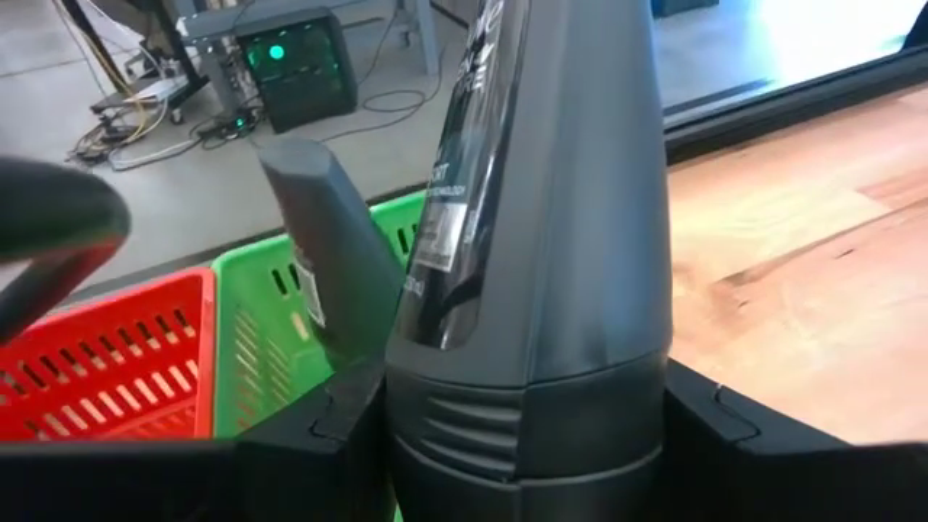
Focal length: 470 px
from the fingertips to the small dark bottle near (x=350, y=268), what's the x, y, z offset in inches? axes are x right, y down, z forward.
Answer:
(-1.7, -0.7, 0.9)
